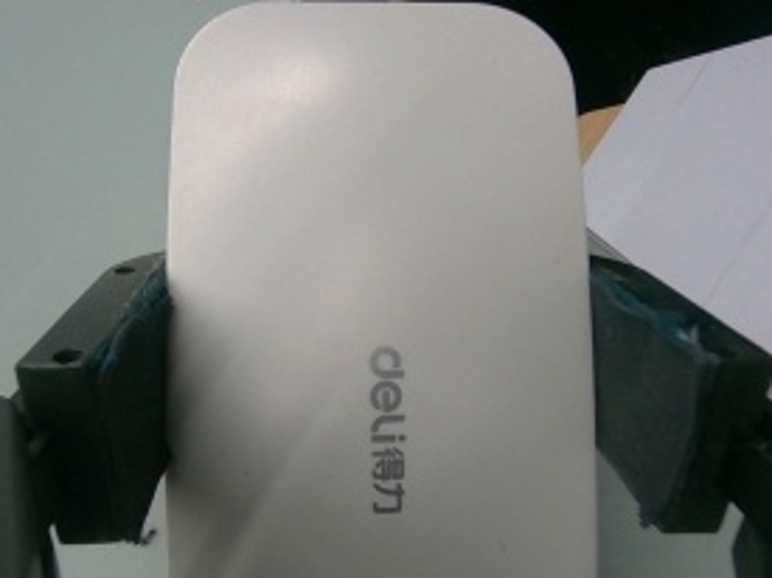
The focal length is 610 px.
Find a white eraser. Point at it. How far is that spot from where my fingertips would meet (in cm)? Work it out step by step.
Where the fingertips would meet: pixel (367, 310), depth ≈ 10.8 cm
White eraser: pixel (383, 478), depth ≈ 9.5 cm
Forward = object depth − fingertip depth = 9.5 − 10.8 = -1.3 cm
Right of the fingertips ≈ 0.2 cm
Down from the fingertips ≈ 2.7 cm
Total distance = √(forward² + right² + down²) = √((-1.3)² + 0.2² + 2.7²) = 3.0 cm
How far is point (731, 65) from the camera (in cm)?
38.0
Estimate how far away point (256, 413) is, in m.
0.096
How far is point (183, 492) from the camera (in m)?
0.096
